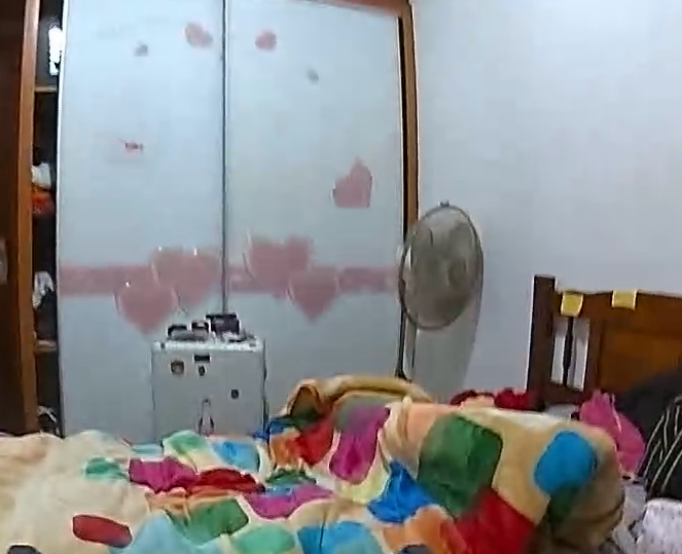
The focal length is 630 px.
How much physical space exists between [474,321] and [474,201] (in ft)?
1.420

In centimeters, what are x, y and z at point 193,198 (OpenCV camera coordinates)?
(-52.4, -29.3, 225.9)

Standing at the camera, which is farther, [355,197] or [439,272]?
[355,197]

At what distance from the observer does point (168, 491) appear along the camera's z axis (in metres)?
1.014

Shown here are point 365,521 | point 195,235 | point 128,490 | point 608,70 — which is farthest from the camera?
point 195,235

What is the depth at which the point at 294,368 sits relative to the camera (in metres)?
2.412

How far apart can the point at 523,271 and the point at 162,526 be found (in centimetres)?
158.8

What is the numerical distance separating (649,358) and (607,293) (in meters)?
0.228

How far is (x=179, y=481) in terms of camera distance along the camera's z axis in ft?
3.477

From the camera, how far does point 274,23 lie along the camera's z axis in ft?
7.778

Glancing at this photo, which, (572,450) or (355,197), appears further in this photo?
(355,197)

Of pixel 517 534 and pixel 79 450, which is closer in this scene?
pixel 517 534

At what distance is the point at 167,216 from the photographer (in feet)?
7.284

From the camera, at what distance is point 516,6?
2.013 metres

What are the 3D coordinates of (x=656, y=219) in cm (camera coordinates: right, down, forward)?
(85.2, -18.6, 155.3)

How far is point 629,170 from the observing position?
163.9 cm

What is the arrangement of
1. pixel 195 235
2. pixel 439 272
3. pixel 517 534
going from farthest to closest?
pixel 195 235, pixel 439 272, pixel 517 534

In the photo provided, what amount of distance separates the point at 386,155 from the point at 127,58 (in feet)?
3.561

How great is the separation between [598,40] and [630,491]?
1.257 meters

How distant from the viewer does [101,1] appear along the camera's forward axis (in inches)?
82.55

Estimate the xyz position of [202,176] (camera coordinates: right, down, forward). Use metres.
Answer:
(-0.495, -0.378, 2.271)

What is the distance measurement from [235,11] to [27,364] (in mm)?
1537

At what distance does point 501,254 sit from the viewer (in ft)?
7.068
